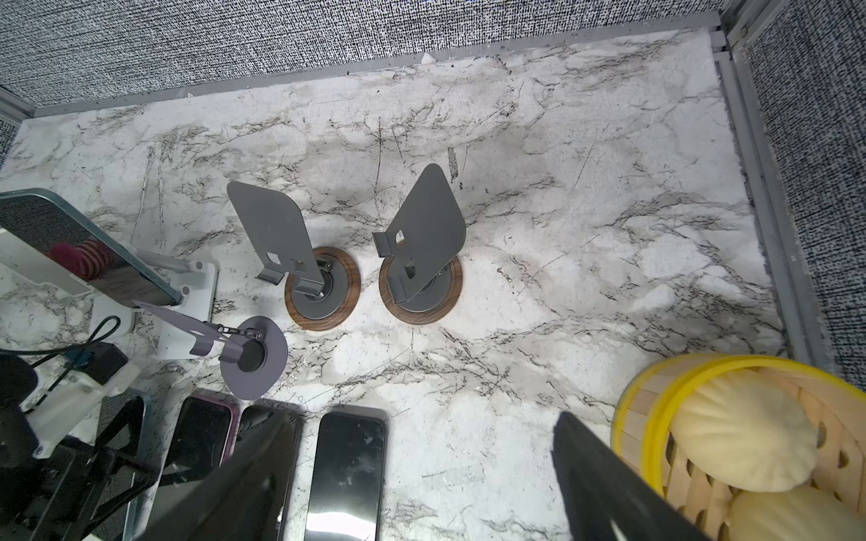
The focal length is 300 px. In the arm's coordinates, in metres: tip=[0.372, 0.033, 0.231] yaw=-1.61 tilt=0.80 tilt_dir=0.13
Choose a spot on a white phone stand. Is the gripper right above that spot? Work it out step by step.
White phone stand: at (188, 289)
Where the gripper would land: (461, 392)
Gap right in the picture: about -0.316 m
Gap up in the picture: about 0.103 m
Picture right, in the arm's axes = (cos(yaw), sin(yaw)) = (cos(-1.61), sin(-1.61)) = (-0.039, -0.999)
Picture up, in the arm's axes = (-sin(yaw), cos(yaw)) = (0.999, -0.039)
Move = gap right * picture right + gap up * picture up = -0.316 * (-0.039, -0.999) + 0.103 * (0.999, -0.039) = (0.115, 0.312) m
New position = tip + move = (0.372, 0.033) + (0.115, 0.312) = (0.487, 0.345) m
Distance to move = sqrt(0.115^2 + 0.312^2) = 0.333 m
Lined up (within 0.02 m)? 0.333 >= 0.02, so no
